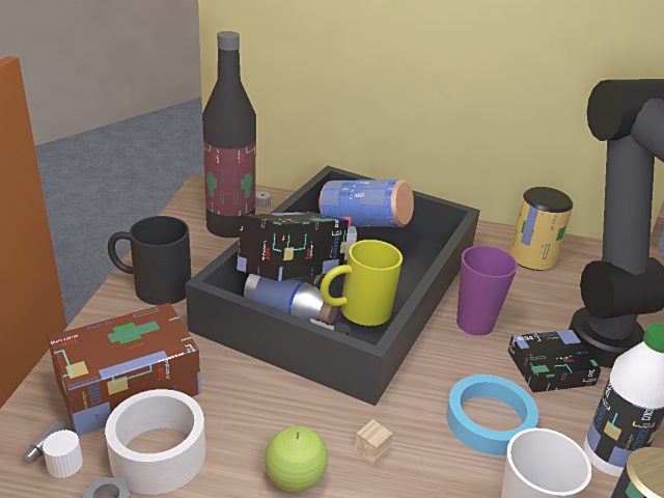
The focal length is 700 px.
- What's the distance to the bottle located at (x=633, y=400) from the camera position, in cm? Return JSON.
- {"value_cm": 69.1}
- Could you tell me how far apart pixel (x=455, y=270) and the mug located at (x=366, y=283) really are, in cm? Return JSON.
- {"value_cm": 21.5}
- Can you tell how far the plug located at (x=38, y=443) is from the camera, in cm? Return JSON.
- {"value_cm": 71.9}
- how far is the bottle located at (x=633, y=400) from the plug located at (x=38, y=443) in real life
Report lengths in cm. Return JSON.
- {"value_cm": 59.7}
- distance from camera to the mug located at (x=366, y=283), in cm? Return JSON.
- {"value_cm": 86.0}
